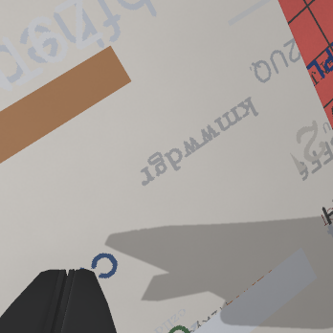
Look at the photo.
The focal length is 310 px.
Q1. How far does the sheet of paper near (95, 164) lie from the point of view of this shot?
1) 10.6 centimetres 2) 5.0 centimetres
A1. 1

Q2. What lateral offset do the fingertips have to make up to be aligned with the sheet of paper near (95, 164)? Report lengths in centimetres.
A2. Right: 0.6 centimetres.

